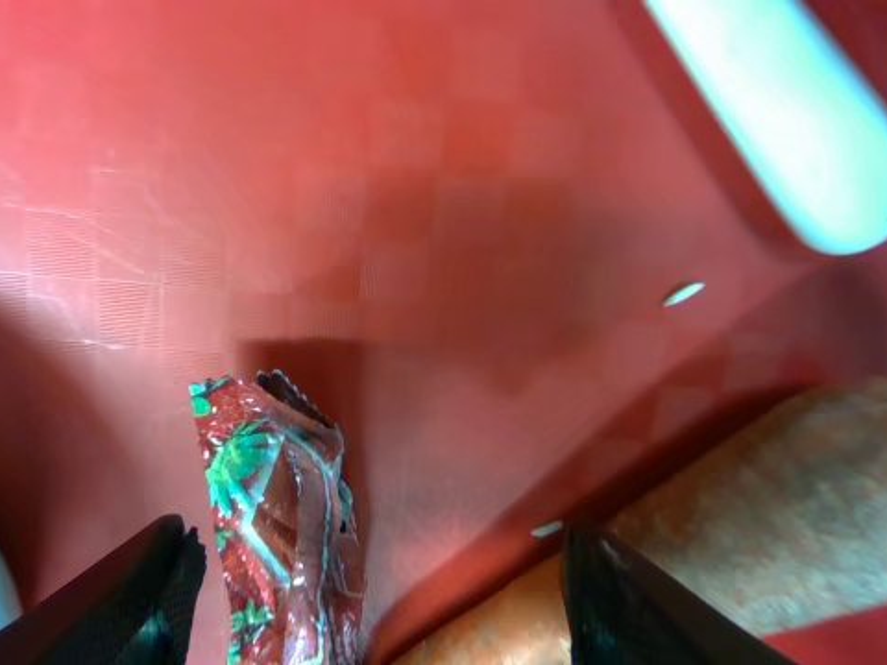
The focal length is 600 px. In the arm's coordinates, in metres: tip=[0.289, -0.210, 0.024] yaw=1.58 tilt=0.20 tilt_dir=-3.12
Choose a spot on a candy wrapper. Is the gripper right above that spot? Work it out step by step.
Candy wrapper: pixel (272, 444)
Where the gripper would land: (377, 451)
Offset right in the image ~ -0.017 m
Offset up in the image ~ 0.016 m
Image right, in the arm's axes = (cos(yaw), sin(yaw)) = (cos(1.58), sin(1.58)) = (-0.009, 1.000)
Image up, in the arm's axes = (-sin(yaw), cos(yaw)) = (-1.000, -0.009)
Move = offset right * image right + offset up * image up = -0.017 * (-0.009, 1.000) + 0.016 * (-1.000, -0.009) = (-0.016, -0.017) m
Goal = tip + move = (0.289, -0.210) + (-0.016, -0.017) = (0.273, -0.227) m
Distance to move = sqrt((-0.016)**2 + (-0.017)**2) = 0.023 m
Lined up (within 0.02 m)? 0.023 >= 0.02, so no
